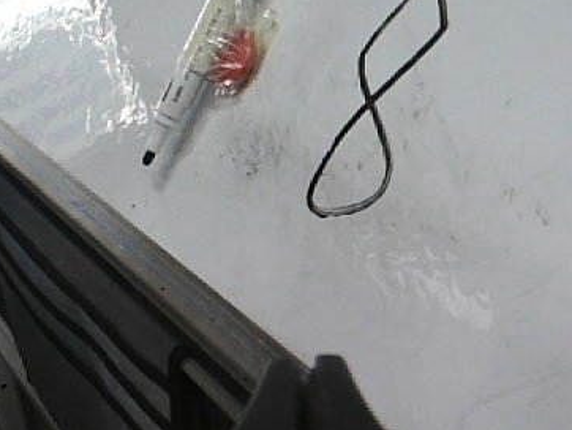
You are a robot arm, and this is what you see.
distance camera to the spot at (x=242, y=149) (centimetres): 35
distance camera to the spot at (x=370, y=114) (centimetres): 31
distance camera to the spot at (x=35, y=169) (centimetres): 47
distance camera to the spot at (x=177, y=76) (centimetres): 39
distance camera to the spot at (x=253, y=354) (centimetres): 31
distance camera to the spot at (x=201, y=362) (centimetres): 34
